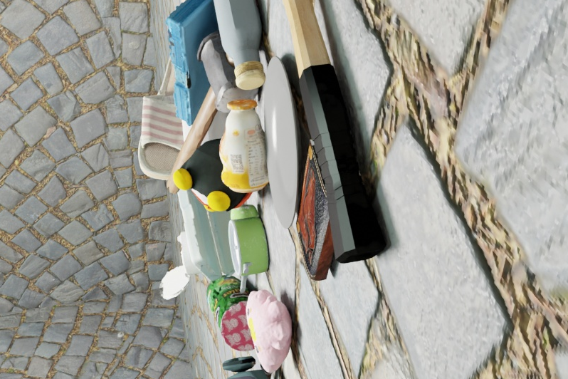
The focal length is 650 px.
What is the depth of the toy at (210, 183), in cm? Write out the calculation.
Edges: (200, 145), (237, 207)
Physical span across the view ≈ 9.8 cm
Apparent span = sqrt((237 - 200)^2 + (207 - 145)^2) = 72 px
Distance from the camera = focal length * physical span / apparent span = 650 * 9.8 / 72 = 88.5 cm
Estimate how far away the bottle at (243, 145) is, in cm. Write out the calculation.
Edges: (239, 99), (246, 192)
Physical span across the view ≈ 11.3 cm
Apparent span = sqrt((246 - 239)^2 + (192 - 99)^2) = 93 px
Distance from the camera = focal length * physical span / apparent span = 650 * 11.3 / 93 = 79.0 cm
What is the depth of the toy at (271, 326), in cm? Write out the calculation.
Edges: (254, 290), (275, 371)
Physical span across the view ≈ 10.3 cm
Apparent span = sqrt((275 - 254)^2 + (371 - 290)^2) = 84 px
Distance from the camera = focal length * physical span / apparent span = 650 * 10.3 / 84 = 79.7 cm
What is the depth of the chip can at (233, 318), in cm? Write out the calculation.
Edges: (232, 276), (236, 350)
Physical span across the view ≈ 11.6 cm
Apparent span = sqrt((236 - 232)^2 + (350 - 276)^2) = 74 px
Distance from the camera = focal length * physical span / apparent span = 650 * 11.6 / 74 = 101.9 cm
